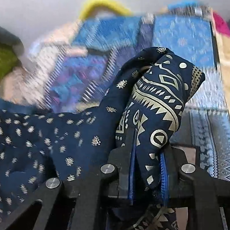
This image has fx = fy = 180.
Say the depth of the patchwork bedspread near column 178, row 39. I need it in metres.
Roughly 0.495 metres from the viewpoint.
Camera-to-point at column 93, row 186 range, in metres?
0.072 metres from the camera.
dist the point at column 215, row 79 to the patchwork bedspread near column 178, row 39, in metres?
It comes to 0.184 metres.
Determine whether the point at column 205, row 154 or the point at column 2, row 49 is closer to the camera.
the point at column 205, row 154
